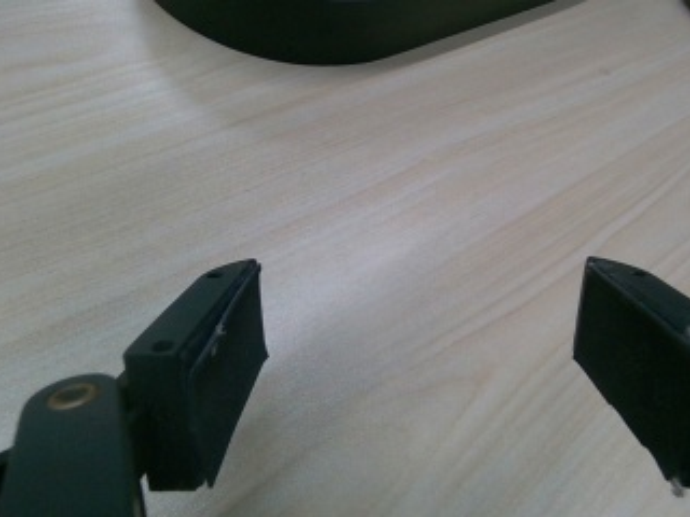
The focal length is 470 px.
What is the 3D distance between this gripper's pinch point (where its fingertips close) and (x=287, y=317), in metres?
0.05

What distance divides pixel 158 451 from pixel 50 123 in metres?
0.13

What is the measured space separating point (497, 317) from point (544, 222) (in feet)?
0.16

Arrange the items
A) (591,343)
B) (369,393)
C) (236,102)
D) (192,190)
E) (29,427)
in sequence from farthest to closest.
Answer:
(236,102) → (192,190) → (369,393) → (591,343) → (29,427)

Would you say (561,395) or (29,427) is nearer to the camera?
(29,427)

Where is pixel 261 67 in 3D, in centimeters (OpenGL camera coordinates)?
(-3.2, 7.6, -18.7)

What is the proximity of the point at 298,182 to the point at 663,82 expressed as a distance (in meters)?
0.21

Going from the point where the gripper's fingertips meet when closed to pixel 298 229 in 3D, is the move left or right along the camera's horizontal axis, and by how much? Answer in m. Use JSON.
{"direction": "left", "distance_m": 0.032}

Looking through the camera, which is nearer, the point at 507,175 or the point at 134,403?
the point at 134,403

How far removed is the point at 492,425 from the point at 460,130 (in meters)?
0.12

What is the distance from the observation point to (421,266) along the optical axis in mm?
158

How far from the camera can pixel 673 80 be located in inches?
9.39

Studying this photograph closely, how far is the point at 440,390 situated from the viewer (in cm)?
13.9

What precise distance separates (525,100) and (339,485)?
0.584 feet

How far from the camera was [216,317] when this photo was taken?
8.0 centimetres

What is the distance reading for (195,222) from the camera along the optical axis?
152 mm

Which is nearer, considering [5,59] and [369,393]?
[369,393]

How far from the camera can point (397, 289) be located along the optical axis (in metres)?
0.15

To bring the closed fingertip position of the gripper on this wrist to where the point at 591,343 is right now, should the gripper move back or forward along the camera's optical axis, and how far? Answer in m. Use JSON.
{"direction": "back", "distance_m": 0.023}

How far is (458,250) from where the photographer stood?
163 mm

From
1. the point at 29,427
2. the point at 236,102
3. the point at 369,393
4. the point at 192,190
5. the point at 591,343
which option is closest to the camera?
the point at 29,427

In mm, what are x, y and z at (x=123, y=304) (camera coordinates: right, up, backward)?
(-62, -13, -136)

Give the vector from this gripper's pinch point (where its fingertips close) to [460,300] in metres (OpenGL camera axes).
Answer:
(0.022, -0.007, -0.042)

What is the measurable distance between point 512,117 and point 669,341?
0.15 meters

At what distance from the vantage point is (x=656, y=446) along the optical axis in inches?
2.84

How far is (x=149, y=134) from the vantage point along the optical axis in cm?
16.4

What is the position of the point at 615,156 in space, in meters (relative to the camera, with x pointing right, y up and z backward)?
(0.122, 0.046, -0.202)
